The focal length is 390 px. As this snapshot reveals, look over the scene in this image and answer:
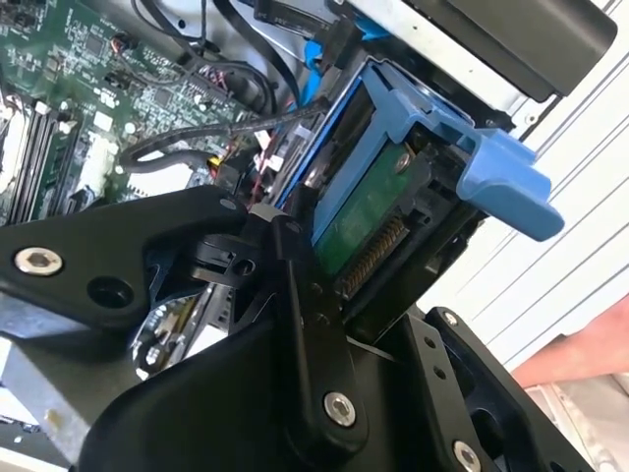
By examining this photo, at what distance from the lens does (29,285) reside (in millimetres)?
61

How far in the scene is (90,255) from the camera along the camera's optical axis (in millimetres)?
72

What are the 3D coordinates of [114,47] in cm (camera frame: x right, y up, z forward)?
(-14.5, 13.6, 28.1)

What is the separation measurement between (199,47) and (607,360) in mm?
576

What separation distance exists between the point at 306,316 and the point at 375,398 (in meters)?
0.023

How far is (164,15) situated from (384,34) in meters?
0.218

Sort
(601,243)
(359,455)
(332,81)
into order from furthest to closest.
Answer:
(601,243) > (332,81) > (359,455)

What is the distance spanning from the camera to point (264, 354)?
3.07 inches

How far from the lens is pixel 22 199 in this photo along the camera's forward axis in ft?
1.159

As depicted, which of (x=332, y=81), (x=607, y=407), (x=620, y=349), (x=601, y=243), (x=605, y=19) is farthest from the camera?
(x=607, y=407)

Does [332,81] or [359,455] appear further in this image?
[332,81]

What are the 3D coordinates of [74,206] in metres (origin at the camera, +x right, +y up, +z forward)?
(-0.221, 0.026, 0.357)

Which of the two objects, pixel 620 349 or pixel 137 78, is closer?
pixel 137 78

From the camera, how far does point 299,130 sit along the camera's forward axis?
24.0 cm

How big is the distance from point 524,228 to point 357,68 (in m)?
0.111

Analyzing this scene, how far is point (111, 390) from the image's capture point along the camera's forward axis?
0.063 m

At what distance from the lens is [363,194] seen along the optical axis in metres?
0.115

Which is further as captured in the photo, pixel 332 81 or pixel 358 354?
pixel 332 81

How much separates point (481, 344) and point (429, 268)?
0.034 meters

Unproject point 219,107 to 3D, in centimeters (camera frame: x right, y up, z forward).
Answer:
(-7.5, 10.2, 31.3)

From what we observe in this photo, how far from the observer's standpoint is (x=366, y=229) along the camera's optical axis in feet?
0.342

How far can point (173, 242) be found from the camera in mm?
91
